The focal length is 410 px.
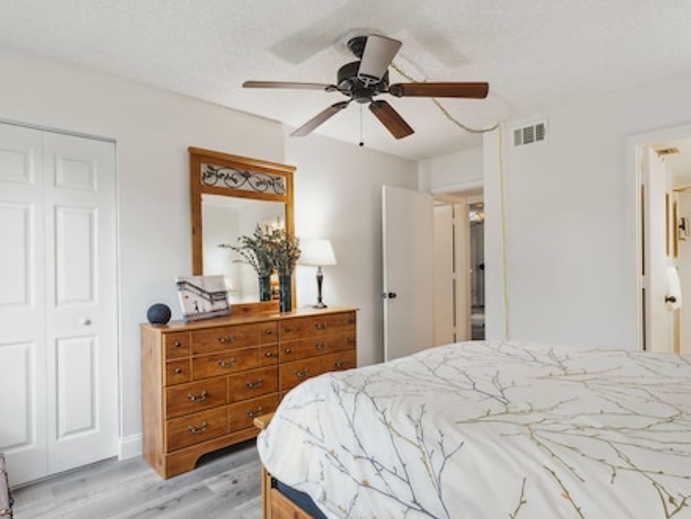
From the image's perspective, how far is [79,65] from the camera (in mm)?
2568

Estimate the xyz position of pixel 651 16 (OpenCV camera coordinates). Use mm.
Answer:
(1564, -1238, 2156)

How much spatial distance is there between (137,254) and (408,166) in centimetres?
315

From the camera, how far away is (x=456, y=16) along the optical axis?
83.3 inches

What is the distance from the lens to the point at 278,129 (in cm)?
353

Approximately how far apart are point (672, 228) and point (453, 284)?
2420mm

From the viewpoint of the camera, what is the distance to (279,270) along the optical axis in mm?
3334

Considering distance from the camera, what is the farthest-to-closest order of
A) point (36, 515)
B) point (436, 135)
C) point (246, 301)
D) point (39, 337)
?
point (436, 135)
point (246, 301)
point (39, 337)
point (36, 515)

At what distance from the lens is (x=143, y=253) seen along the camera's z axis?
2.78 meters

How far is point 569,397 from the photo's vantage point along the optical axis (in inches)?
51.5

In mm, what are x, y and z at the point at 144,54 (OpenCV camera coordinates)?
(-1173, -1192, 2441)

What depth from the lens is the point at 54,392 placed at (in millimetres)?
2445

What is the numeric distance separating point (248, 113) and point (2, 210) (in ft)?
5.84

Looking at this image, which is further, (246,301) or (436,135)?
(436,135)

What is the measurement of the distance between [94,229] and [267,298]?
130 cm

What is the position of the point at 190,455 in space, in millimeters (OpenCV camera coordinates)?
(-952, 1205, 2442)

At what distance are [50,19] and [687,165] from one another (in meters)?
5.41

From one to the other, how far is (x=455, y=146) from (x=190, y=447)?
3.65m

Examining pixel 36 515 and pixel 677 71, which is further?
pixel 677 71

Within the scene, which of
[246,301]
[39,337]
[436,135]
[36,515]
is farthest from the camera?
[436,135]

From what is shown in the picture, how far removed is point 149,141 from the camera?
283 centimetres

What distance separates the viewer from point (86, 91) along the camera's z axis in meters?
2.60
